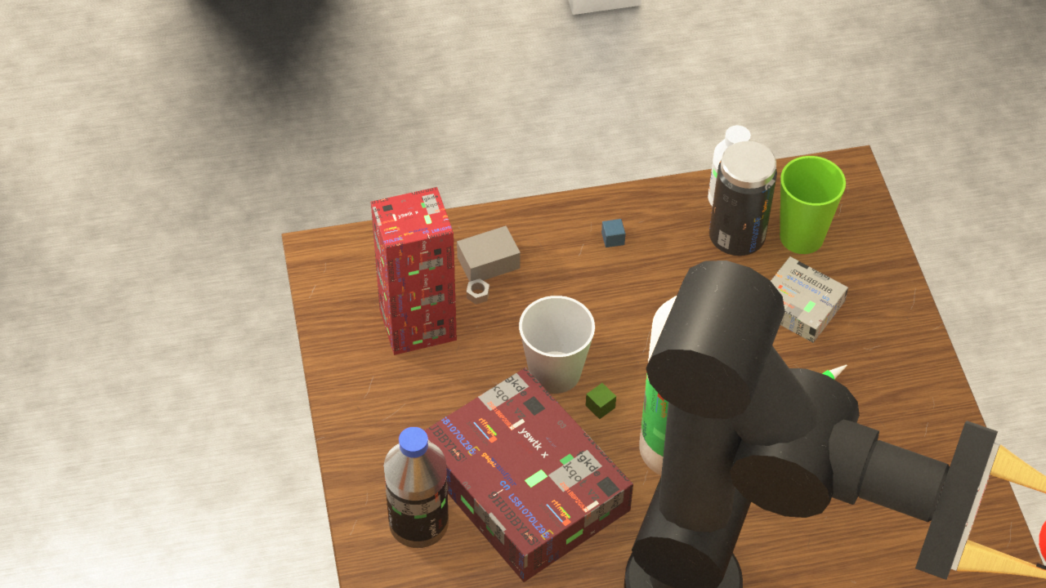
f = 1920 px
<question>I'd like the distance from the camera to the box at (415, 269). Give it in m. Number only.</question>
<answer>2.15</answer>
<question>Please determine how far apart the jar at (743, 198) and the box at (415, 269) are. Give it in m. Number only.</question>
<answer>0.41</answer>
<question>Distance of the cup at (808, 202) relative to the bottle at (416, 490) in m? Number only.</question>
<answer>0.67</answer>
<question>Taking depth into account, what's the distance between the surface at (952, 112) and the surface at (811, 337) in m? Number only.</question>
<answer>1.54</answer>
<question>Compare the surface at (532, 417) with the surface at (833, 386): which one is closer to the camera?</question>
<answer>surface at (833, 386)</answer>
